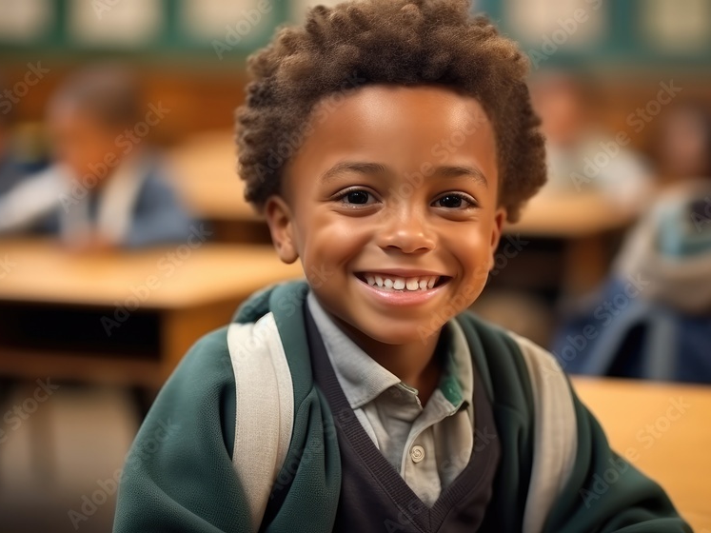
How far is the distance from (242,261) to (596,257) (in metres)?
1.79

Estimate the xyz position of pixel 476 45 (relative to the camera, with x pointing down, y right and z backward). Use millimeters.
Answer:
(-229, 125, -1001)

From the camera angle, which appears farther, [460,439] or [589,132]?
[589,132]

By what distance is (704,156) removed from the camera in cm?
405

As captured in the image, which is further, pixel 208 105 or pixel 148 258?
pixel 208 105

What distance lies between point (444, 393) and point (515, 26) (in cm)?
550

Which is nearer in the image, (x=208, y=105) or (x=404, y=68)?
(x=404, y=68)

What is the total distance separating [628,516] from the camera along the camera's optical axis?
106 cm

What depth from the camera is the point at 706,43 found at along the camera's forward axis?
5739 mm

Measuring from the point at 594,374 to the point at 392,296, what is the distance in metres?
1.37

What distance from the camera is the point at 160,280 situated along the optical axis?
8.70 feet

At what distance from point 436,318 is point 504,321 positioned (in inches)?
135

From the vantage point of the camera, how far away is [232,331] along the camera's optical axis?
104 centimetres

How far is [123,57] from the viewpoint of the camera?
6.85m

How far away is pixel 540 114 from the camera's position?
3.80 ft

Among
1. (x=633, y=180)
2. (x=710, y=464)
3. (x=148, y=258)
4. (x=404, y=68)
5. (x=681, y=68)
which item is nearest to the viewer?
(x=404, y=68)

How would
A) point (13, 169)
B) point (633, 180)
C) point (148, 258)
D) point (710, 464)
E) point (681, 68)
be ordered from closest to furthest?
point (710, 464) → point (148, 258) → point (13, 169) → point (633, 180) → point (681, 68)

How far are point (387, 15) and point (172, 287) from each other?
164 cm

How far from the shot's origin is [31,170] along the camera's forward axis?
13.6 ft

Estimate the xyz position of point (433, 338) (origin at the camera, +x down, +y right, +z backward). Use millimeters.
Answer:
(81, 88, -1093)

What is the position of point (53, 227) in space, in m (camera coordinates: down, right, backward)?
(-0.14, -1.06, -3.41)

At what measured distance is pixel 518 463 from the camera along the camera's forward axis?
109 cm

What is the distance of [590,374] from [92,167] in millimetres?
1930
